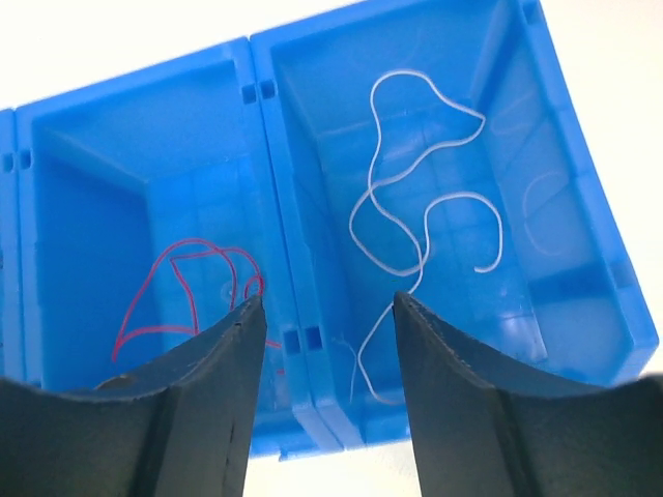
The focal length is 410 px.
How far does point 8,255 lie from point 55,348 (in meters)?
0.058

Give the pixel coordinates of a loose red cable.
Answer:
(191, 244)

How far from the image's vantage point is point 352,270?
0.300 m

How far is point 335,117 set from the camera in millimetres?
298

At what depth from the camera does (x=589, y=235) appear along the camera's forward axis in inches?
7.27

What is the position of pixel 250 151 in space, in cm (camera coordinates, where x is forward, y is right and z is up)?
(21.2, -4.3, 5.4)

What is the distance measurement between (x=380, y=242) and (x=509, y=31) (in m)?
0.153

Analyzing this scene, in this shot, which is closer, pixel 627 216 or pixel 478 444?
pixel 478 444

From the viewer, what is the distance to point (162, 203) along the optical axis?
0.335m

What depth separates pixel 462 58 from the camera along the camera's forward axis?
25.7 centimetres

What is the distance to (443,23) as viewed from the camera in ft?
0.752

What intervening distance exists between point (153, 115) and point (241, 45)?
0.253 feet

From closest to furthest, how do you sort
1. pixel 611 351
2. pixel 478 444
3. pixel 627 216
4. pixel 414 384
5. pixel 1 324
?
1. pixel 478 444
2. pixel 414 384
3. pixel 611 351
4. pixel 1 324
5. pixel 627 216

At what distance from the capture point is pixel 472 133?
11.90 inches

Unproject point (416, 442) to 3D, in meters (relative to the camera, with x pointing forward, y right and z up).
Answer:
(0.114, 0.024, -0.053)

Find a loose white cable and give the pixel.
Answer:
[463,195]

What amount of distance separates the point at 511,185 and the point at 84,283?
11.14 inches

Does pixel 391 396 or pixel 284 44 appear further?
pixel 391 396

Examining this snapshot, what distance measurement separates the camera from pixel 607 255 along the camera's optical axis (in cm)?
17.7
